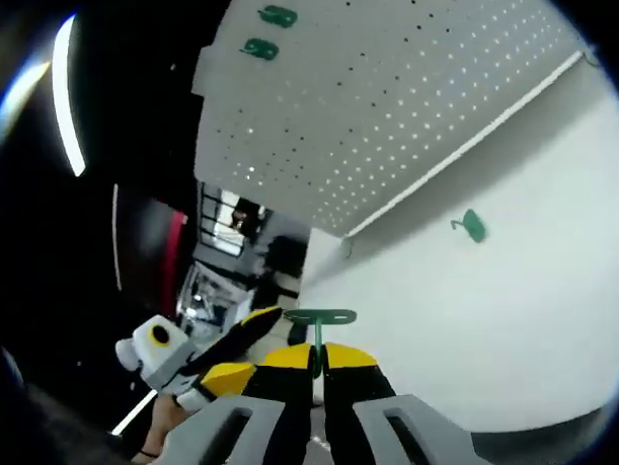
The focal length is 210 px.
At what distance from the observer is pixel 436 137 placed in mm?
249

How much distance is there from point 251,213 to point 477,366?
3080mm

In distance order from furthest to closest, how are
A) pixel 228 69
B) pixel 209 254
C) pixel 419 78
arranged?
1. pixel 209 254
2. pixel 228 69
3. pixel 419 78

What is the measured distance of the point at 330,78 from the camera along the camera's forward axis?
0.217 m

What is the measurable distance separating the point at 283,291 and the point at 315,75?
922 millimetres

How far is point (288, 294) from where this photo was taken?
3.273 feet

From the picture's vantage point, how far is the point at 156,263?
681 mm

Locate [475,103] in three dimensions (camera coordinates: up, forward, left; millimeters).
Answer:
(178, 183, -218)

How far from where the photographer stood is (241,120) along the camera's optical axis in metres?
0.284

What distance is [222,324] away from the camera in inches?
160.62

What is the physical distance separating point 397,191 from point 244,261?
17.241 ft

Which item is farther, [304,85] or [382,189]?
[382,189]

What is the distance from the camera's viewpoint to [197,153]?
34.6cm

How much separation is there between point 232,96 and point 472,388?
0.457m

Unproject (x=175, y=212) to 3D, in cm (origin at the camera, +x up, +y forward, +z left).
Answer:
(7.1, 60.1, 43.5)

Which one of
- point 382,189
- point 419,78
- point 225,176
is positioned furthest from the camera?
point 225,176

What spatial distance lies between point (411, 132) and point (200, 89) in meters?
3.156

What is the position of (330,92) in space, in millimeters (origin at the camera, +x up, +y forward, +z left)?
(181, 234, -25)

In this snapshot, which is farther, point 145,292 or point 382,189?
point 145,292

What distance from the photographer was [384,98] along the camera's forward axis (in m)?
0.225

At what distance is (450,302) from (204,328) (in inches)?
207.62

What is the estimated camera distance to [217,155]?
347 millimetres

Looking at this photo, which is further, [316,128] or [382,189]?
[382,189]
